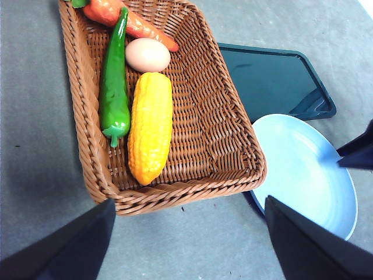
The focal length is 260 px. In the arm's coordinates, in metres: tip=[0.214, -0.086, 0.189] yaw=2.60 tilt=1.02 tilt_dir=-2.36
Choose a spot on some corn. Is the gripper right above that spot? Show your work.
Corn: at (150, 134)
Going straight down, the gripper lands at: (125, 269)
Gap right in the picture ≈ -0.001 m
Gap up in the picture ≈ 0.118 m
Picture right, in the arm's axes = (cos(yaw), sin(yaw)) = (cos(2.60), sin(2.60)) = (-0.857, 0.516)
Picture up, in the arm's axes = (-sin(yaw), cos(yaw)) = (-0.516, -0.857)
Move = gap right · picture right + gap up · picture up = -0.001 · (-0.857, 0.516) + 0.118 · (-0.516, -0.857) = (-0.060, -0.102) m
New position = tip + move = (0.214, -0.086) + (-0.060, -0.102) = (0.154, -0.188) m
Length of the move = √((-0.060)² + (-0.102)²) = 0.118 m
Lined up (within 0.02 m)? 0.118 ≥ 0.02, so no
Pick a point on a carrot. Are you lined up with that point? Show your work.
Carrot: at (117, 14)
Going straight down, the gripper lands at: (125, 269)
Gap right in the picture ≈ -0.063 m
Gap up in the picture ≈ 0.273 m
Picture right, in the arm's axes = (cos(yaw), sin(yaw)) = (cos(2.60), sin(2.60)) = (-0.857, 0.516)
Picture up, in the arm's axes = (-sin(yaw), cos(yaw)) = (-0.516, -0.857)
Move = gap right · picture right + gap up · picture up = -0.063 · (-0.857, 0.516) + 0.273 · (-0.516, -0.857) = (-0.087, -0.266) m
New position = tip + move = (0.214, -0.086) + (-0.087, -0.266) = (0.127, -0.352) m
Length of the move = √((-0.087)² + (-0.266)²) = 0.280 m
Lined up (within 0.02 m)? 0.280 ≥ 0.02, so no
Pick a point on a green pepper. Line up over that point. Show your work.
Green pepper: at (115, 87)
Going straight down, the gripper lands at: (125, 269)
Gap right in the picture ≈ -0.047 m
Gap up in the picture ≈ 0.175 m
Picture right, in the arm's axes = (cos(yaw), sin(yaw)) = (cos(2.60), sin(2.60)) = (-0.857, 0.516)
Picture up, in the arm's axes = (-sin(yaw), cos(yaw)) = (-0.516, -0.857)
Move = gap right · picture right + gap up · picture up = -0.047 · (-0.857, 0.516) + 0.175 · (-0.516, -0.857) = (-0.050, -0.174) m
New position = tip + move = (0.214, -0.086) + (-0.050, -0.174) = (0.164, -0.260) m
Length of the move = √((-0.050)² + (-0.174)²) = 0.181 m
Lined up before moving (within 0.02 m)? 0.181 ≥ 0.02, so no
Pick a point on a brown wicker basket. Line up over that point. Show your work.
Brown wicker basket: at (224, 140)
Going straight down, the gripper lands at: (125, 269)
Gap right in the picture ≈ 0.098 m
Gap up in the picture ≈ 0.148 m
Picture right, in the arm's axes = (cos(yaw), sin(yaw)) = (cos(2.60), sin(2.60)) = (-0.857, 0.516)
Picture up, in the arm's axes = (-sin(yaw), cos(yaw)) = (-0.516, -0.857)
Move = gap right · picture right + gap up · picture up = 0.098 · (-0.857, 0.516) + 0.148 · (-0.516, -0.857) = (-0.160, -0.076) m
New position = tip + move = (0.214, -0.086) + (-0.160, -0.076) = (0.054, -0.162) m
Length of the move = √((-0.160)² + (-0.076)²) = 0.177 m
Lined up before moving (within 0.02 m)? 0.177 ≥ 0.02, so no
